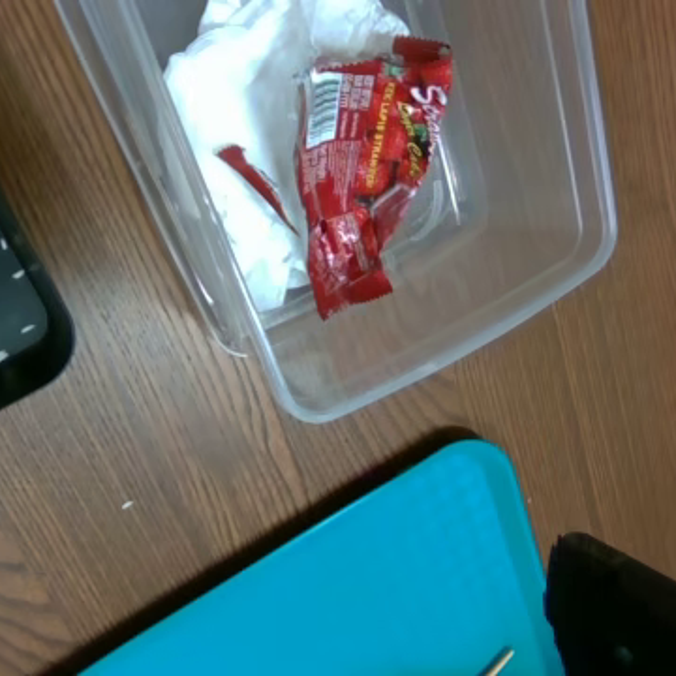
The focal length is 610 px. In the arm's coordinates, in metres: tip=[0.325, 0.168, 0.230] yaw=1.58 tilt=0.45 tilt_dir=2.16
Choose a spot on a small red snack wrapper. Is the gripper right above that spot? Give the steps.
Small red snack wrapper: pixel (361, 169)
Spot straight below the gripper: (85, 312)
Gap right in the image ≈ 0.121 m
Gap up in the image ≈ 0.070 m
Image right, in the arm's axes = (cos(yaw), sin(yaw)) = (cos(1.58), sin(1.58)) = (-0.009, 1.000)
Image up, in the arm's axes = (-sin(yaw), cos(yaw)) = (-1.000, -0.009)
Move = gap right × image right + gap up × image up = 0.121 × (-0.009, 1.000) + 0.070 × (-1.000, -0.009) = (-0.071, 0.120) m
Goal = tip + move = (0.325, 0.168) + (-0.071, 0.120) = (0.254, 0.288) m
Length of the move = √((-0.071)² + 0.120²) = 0.139 m
Lined up (within 0.02 m)? 0.139 ≥ 0.02, so no
